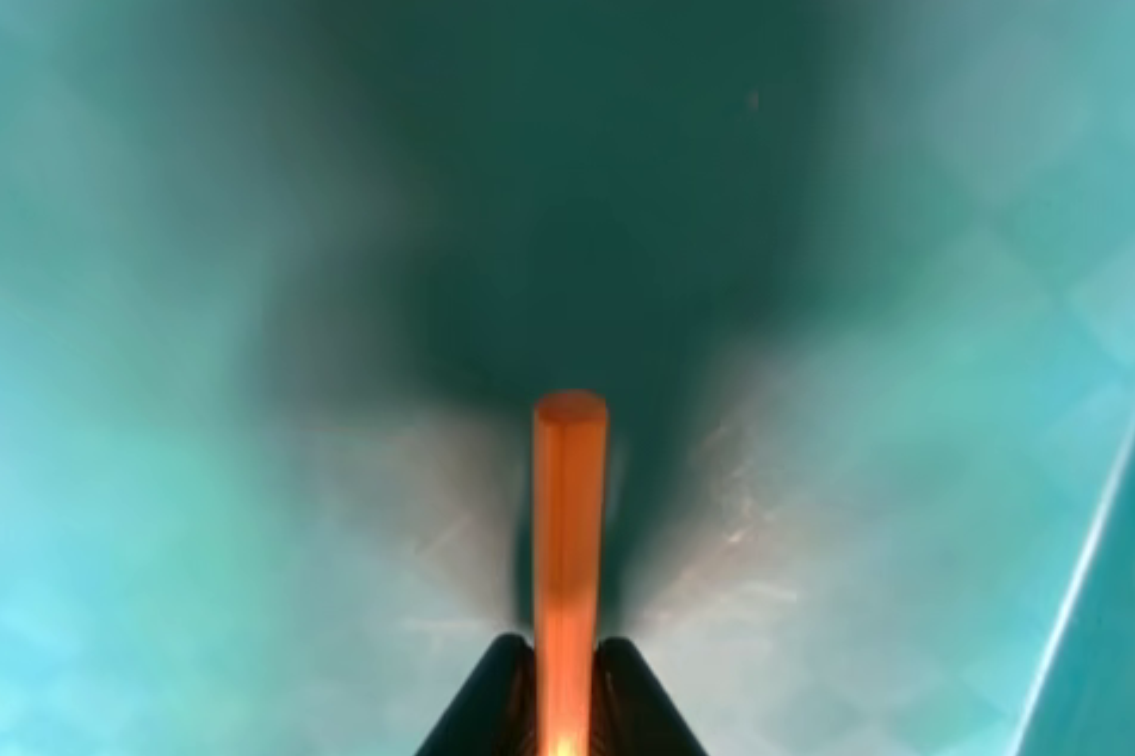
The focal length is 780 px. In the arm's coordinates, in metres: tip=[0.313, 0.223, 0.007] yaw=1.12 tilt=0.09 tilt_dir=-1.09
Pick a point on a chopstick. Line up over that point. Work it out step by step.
Chopstick: pixel (568, 518)
Spot straight below the gripper: (559, 678)
Gap right in the picture ≈ 0.001 m
Gap up in the picture ≈ 0.024 m
Picture right, in the arm's axes = (cos(yaw), sin(yaw)) = (cos(1.12), sin(1.12)) = (0.436, 0.900)
Picture up, in the arm's axes = (-sin(yaw), cos(yaw)) = (-0.900, 0.436)
Move = gap right · picture right + gap up · picture up = 0.001 · (0.436, 0.900) + 0.024 · (-0.900, 0.436) = (-0.021, 0.011) m
Target = tip + move = (0.313, 0.223) + (-0.021, 0.011) = (0.292, 0.234) m
Distance to move = √((-0.021)² + 0.011²) = 0.024 m
Lined up already (within 0.02 m)? 0.024 ≥ 0.02, so no
